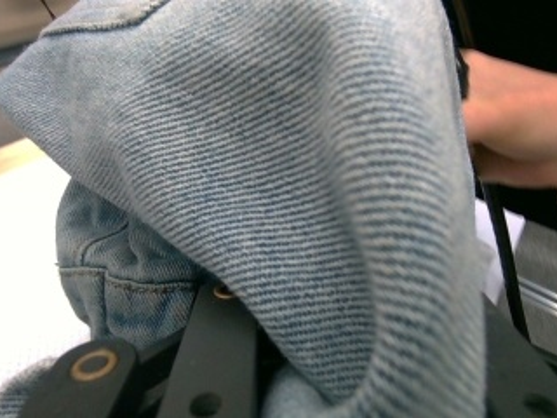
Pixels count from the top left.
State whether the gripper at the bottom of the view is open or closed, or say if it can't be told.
It can't be told for certain, because the cloth covers much of the gripper.
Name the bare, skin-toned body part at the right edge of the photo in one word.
Arm
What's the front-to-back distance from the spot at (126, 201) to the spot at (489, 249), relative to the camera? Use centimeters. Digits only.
28.9
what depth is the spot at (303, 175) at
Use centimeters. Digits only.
7.0
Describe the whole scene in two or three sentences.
A piece of blue ribbed denim with stitched seams fills most of the view, draped over black gripper parts with brass-coloured rings. Behind it there is a bright white surface on the left. On the right, part of a person's bare arm and a thin black cable are visible against a dark background.
